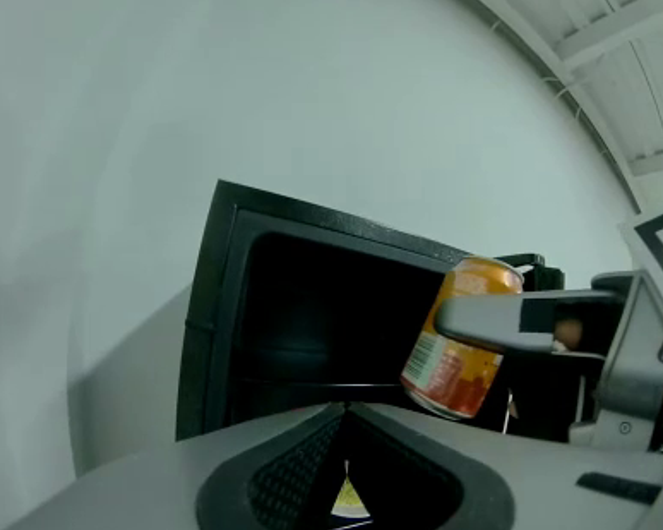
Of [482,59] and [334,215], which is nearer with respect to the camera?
[334,215]

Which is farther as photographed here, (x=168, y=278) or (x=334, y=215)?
(x=168, y=278)

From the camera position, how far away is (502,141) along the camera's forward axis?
93.2 cm

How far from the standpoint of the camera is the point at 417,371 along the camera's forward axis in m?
0.177

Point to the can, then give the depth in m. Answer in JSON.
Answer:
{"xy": [453, 379], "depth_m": 0.157}

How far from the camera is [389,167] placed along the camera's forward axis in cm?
69.2

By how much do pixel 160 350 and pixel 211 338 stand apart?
37.2cm

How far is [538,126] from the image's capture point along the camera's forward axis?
111.4 cm

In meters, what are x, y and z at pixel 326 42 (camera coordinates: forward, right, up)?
(0.662, -0.021, 0.683)

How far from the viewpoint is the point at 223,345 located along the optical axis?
0.604 feet

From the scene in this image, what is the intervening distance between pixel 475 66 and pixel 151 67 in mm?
1267

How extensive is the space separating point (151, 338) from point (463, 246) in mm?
860

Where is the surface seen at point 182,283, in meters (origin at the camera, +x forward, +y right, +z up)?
(0.475, -0.295, -0.035)

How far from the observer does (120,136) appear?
43.8 cm

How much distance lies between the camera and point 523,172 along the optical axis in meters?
0.969

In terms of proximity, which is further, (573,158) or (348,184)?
(573,158)

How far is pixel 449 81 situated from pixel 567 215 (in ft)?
3.275

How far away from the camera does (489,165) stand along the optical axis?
2.847ft
